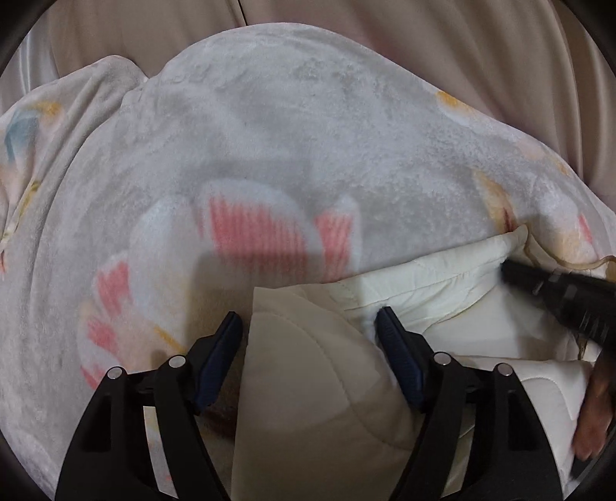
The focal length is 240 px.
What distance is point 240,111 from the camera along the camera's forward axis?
15.7 centimetres

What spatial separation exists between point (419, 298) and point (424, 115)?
0.617ft

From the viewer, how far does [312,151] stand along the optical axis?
150mm

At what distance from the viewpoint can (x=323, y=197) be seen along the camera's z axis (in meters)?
0.14

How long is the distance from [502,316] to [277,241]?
0.15 m

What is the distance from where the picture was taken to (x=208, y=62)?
16.9cm

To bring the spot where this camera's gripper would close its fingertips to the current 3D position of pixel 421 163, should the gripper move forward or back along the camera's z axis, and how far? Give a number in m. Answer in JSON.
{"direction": "forward", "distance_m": 0.028}

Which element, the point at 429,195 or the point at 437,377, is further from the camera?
the point at 429,195

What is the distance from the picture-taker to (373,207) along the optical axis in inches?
5.39

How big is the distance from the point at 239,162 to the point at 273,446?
0.15m

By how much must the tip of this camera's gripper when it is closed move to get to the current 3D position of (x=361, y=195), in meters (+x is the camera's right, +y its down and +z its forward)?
(0.033, -0.069, 0.009)

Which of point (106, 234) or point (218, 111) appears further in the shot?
point (218, 111)

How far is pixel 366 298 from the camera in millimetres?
113

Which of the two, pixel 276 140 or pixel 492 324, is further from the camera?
pixel 276 140

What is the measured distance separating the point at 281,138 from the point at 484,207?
0.16 metres

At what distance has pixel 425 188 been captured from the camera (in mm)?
147

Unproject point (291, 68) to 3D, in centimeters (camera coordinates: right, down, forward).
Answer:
(-1.4, -16.5, 16.6)

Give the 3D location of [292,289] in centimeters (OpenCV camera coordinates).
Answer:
(-0.6, 1.7, 10.9)

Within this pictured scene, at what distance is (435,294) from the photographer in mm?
114

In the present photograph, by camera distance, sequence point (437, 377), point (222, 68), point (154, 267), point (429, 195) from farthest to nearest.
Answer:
1. point (222, 68)
2. point (429, 195)
3. point (154, 267)
4. point (437, 377)

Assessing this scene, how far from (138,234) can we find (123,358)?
0.08m

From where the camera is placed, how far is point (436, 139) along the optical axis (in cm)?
17.6

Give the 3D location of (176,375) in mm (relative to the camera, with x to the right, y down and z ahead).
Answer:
(-44, 41, 64)

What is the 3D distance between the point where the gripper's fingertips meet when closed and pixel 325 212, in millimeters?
59

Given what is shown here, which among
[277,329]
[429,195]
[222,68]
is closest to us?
[277,329]

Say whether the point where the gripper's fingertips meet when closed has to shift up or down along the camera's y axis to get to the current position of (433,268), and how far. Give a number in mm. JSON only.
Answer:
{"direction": "up", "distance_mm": 27}

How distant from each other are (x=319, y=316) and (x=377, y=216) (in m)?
0.07
